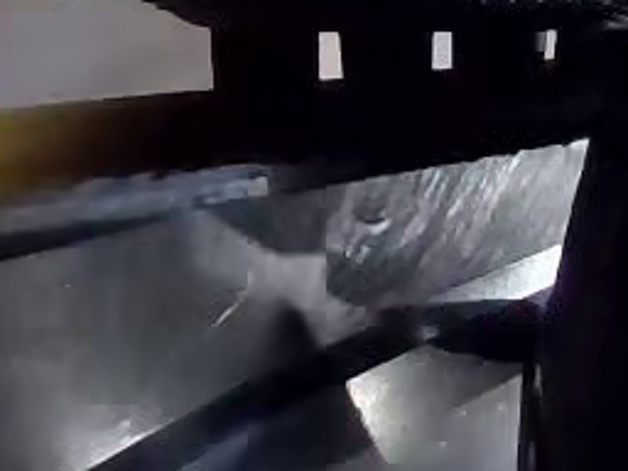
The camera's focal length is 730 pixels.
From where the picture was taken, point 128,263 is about 3.2 in away.
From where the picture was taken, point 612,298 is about 2.7 in away.
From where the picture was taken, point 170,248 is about 3.3 in away.
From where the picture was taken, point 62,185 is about 2.9 in away.
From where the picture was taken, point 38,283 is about 3.1 in away.
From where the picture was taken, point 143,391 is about 3.6 in away.
